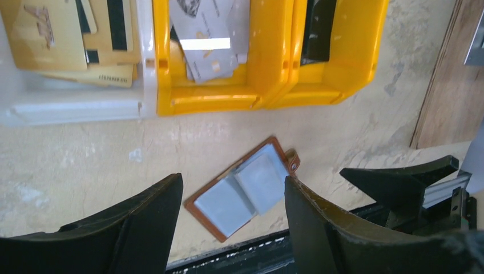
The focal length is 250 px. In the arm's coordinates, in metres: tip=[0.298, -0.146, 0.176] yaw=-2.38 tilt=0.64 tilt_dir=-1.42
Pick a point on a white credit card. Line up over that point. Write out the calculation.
White credit card: at (200, 28)
Where the gripper would land: (182, 116)
Error right in the picture ≈ 0.022 m
Error up in the picture ≈ 0.097 m
Picture right, in the arm's axes = (cos(yaw), sin(yaw)) = (cos(-2.38), sin(-2.38)) = (-0.724, -0.690)
Picture up, in the arm's axes = (-sin(yaw), cos(yaw)) = (0.690, -0.724)
Move = error right × picture right + error up × picture up = 0.022 × (-0.724, -0.690) + 0.097 × (0.690, -0.724) = (0.051, -0.085) m
New position = tip + move = (0.298, -0.146) + (0.051, -0.085) = (0.349, -0.231) m
Length of the move = √(0.051² + (-0.085)²) = 0.099 m
Lined up before moving (within 0.02 m)? 0.099 ≥ 0.02, so no
